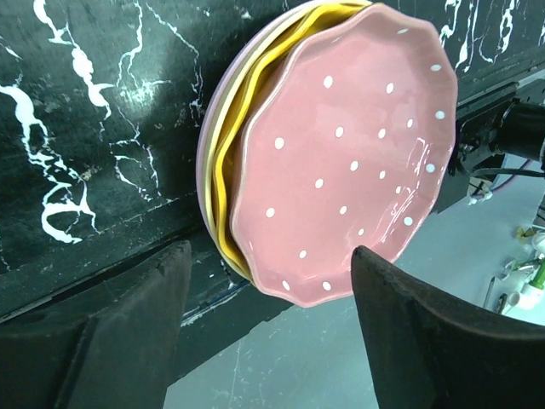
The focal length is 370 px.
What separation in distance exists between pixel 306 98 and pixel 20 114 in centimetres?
14.3

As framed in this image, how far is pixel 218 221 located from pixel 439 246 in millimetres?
399

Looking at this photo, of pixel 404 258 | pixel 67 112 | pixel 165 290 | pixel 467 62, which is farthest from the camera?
pixel 404 258

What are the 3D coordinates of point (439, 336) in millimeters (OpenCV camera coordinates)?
(33, 26, 72)

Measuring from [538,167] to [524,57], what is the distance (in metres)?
0.160

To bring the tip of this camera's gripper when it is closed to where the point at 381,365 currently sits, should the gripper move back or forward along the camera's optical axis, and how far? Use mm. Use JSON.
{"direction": "back", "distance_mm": 39}

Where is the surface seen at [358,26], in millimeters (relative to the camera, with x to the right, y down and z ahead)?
(47, -97, 200)

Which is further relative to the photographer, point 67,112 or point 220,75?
point 220,75

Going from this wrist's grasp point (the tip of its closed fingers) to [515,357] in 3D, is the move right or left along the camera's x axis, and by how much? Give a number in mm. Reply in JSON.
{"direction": "right", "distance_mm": 34}

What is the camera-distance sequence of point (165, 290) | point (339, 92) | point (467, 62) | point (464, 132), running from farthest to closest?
point (464, 132) → point (467, 62) → point (339, 92) → point (165, 290)

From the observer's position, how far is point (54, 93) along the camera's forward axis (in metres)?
0.179

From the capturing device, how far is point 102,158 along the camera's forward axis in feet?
0.669

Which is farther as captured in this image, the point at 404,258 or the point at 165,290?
the point at 404,258

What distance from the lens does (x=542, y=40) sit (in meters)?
0.448

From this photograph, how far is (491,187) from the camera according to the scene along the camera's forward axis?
1.691 feet

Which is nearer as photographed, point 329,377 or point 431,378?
point 431,378

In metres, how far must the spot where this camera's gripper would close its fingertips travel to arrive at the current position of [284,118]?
0.086

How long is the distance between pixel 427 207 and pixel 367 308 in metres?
0.205

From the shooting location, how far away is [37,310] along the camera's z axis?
0.218 meters

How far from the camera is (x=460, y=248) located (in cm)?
54.2

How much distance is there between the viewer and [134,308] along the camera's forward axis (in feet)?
0.304

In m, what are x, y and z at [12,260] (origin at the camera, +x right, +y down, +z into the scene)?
(-0.140, 0.030, 0.197)

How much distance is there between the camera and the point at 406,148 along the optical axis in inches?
11.05

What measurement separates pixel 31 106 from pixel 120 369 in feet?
0.485

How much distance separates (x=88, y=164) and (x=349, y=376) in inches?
17.15

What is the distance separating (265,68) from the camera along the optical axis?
0.186m

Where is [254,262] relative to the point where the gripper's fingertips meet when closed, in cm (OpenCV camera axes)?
(-0.9, 1.5, 6.8)
